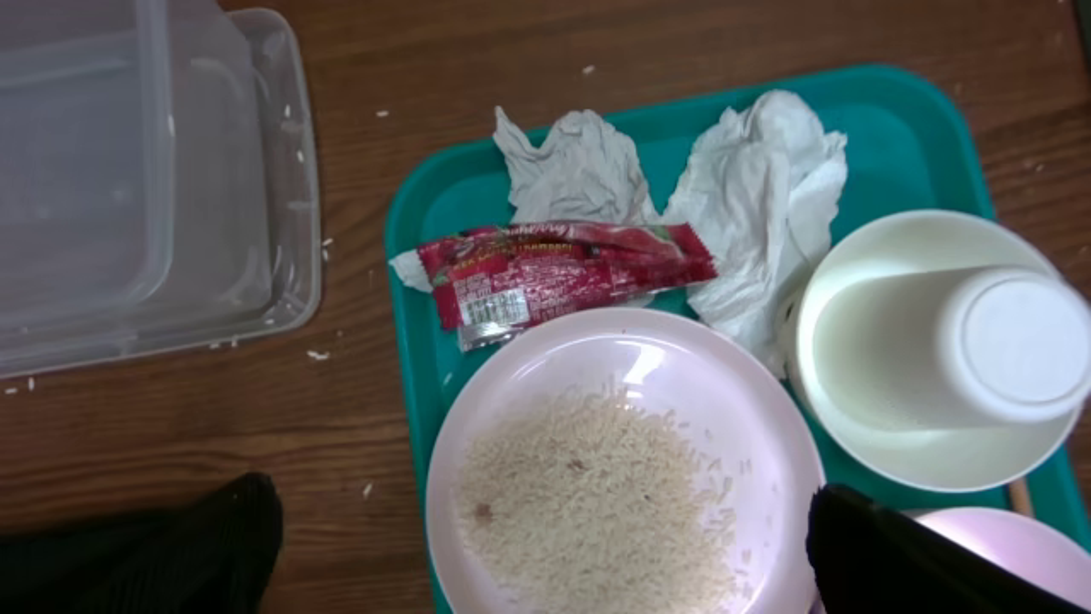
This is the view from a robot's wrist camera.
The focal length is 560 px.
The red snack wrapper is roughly 4 centimetres across.
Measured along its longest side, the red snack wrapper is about 13 centimetres.
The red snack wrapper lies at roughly 27 centimetres from the camera.
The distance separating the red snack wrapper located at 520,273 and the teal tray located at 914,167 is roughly 22 centimetres.
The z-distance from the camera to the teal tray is 29 centimetres.
